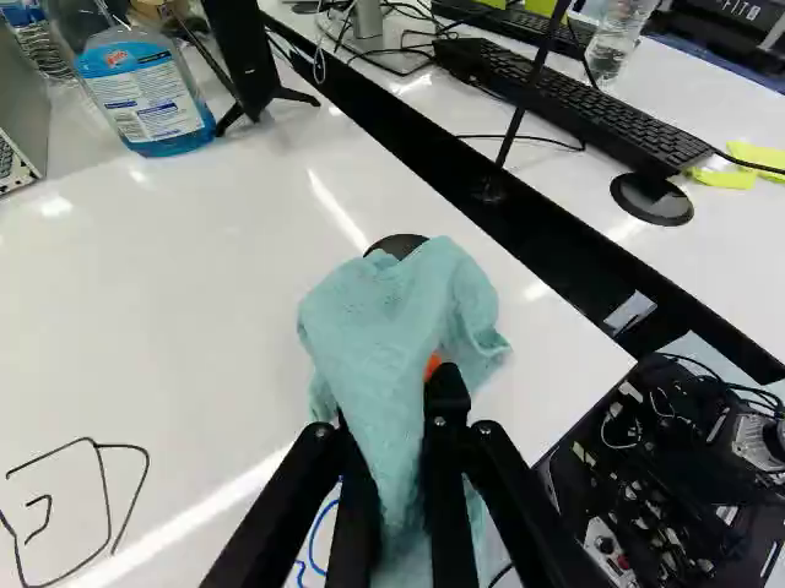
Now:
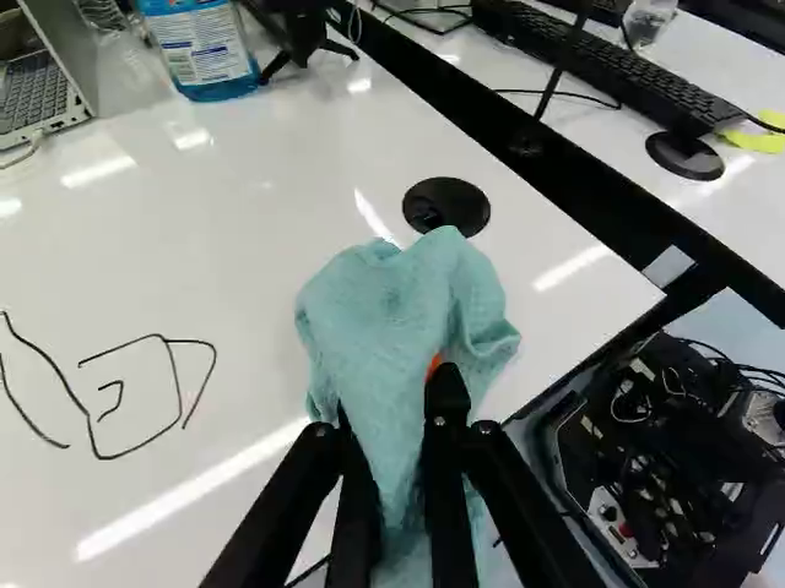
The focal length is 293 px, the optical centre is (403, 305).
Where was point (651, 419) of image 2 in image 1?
[642, 444]
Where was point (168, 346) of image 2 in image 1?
[98, 451]
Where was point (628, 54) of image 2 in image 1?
[591, 91]
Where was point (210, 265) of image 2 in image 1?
[149, 349]
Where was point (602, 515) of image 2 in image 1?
[599, 547]
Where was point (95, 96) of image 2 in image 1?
[43, 155]
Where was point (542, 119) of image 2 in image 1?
[504, 165]
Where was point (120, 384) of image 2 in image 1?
[49, 498]
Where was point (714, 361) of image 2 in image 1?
[702, 379]
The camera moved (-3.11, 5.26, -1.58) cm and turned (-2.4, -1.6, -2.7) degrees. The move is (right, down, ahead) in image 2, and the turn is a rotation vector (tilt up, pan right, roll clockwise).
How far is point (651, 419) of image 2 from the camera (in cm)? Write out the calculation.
Match in image 1: (642, 444)
Lens distortion: small
Corrected for the turn = (642, 444) rotated by (2.4, 1.6, 2.7) degrees = (644, 443)
Disparity in y = 443 - 419 = 24 px
Pixels from centre = 443 - 305 = 138 px
Depth = (focal length * move down - pixels from centre * move ahead) / disparity = (293 * 5.26 - 138 * (-1.58)) / 24 = (1541.18 - (-218.04)) / 24 = 1759.22 / 24 = 73.3 cm
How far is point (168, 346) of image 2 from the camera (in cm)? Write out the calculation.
Match in image 1: (98, 451)
Lens distortion: too large to triangulate
Depth ~ 22.3 cm
